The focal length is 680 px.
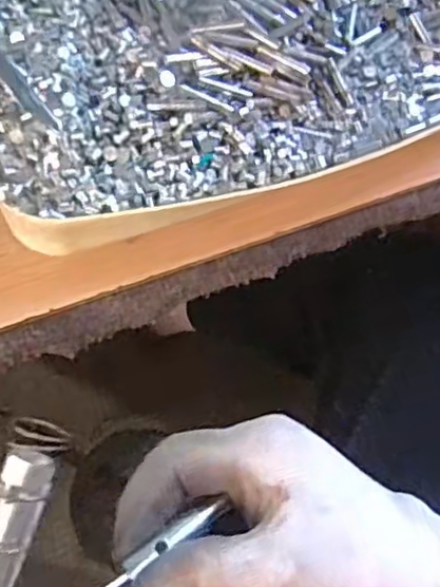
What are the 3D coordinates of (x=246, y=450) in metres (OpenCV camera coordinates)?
(0.011, 0.062, 0.280)

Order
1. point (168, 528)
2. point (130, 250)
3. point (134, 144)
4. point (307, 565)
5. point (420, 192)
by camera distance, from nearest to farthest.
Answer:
point (307, 565) → point (168, 528) → point (134, 144) → point (130, 250) → point (420, 192)

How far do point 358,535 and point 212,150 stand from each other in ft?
0.578

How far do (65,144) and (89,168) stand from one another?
15 millimetres

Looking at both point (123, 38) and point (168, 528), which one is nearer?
point (168, 528)

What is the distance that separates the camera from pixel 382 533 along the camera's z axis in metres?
0.266

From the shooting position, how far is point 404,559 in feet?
0.862

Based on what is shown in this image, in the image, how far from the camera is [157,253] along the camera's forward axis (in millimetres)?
351

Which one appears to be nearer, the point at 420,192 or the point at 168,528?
the point at 168,528

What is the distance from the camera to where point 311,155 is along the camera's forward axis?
0.330 metres

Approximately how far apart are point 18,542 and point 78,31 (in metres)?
0.238

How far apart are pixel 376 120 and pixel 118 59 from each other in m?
0.136

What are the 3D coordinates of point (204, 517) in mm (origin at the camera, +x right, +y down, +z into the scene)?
(-6, 88, 284)

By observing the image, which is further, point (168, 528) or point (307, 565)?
point (168, 528)

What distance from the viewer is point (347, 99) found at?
1.125 feet

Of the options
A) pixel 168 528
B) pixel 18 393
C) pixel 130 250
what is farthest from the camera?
pixel 18 393

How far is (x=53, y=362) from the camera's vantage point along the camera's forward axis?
2.973 feet

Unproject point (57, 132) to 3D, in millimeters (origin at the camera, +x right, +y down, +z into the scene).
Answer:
(-76, -75, 307)

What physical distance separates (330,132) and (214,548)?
200mm

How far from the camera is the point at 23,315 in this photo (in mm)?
337

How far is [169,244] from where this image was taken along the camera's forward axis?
353mm

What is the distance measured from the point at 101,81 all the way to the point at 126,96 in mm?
16

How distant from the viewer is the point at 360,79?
1.156ft
